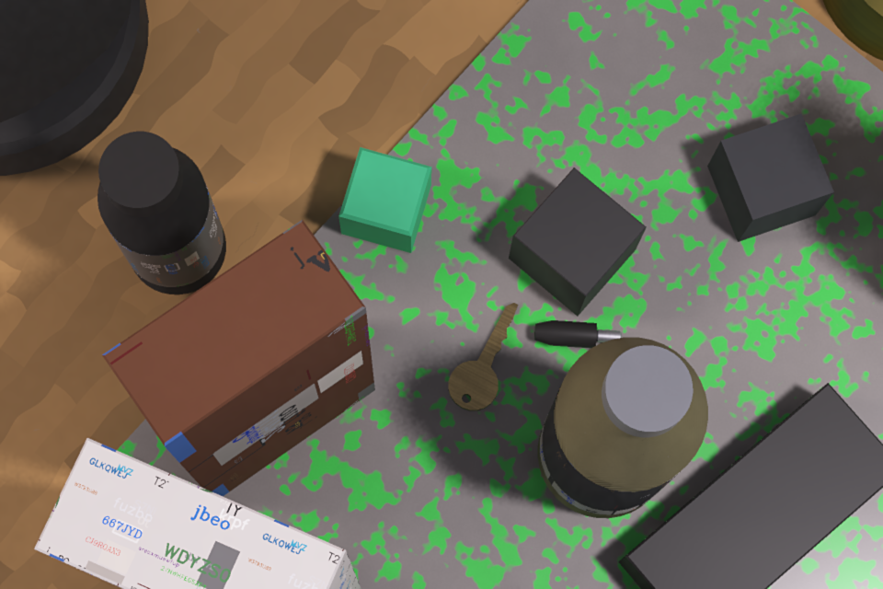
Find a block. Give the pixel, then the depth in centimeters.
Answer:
[385,200], 77.0 centimeters

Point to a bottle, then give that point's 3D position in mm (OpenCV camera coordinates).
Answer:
[160,213], at (-107, -31, 699)

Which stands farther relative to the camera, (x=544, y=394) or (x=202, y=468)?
(x=544, y=394)

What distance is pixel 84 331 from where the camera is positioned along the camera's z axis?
0.79 meters

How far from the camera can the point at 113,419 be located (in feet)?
2.56

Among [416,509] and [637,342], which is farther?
[416,509]

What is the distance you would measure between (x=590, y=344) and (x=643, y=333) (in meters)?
0.03

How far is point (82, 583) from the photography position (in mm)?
766

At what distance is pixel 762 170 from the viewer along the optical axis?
0.77 meters

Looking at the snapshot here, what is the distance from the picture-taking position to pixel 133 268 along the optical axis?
77.2cm

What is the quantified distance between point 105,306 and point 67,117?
8.3cm

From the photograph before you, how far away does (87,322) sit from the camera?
79.1 cm

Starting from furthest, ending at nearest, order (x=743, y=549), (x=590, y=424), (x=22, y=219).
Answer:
(x=22, y=219) → (x=743, y=549) → (x=590, y=424)

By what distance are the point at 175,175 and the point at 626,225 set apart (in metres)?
0.19

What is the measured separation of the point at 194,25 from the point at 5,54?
132mm

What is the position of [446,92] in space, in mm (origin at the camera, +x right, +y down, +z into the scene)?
(2, -90, 814)

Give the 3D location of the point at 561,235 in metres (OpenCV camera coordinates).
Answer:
(0.050, -0.025, 0.760)

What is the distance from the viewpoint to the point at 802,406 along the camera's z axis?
2.482ft

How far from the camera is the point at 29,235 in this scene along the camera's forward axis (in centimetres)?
79.9
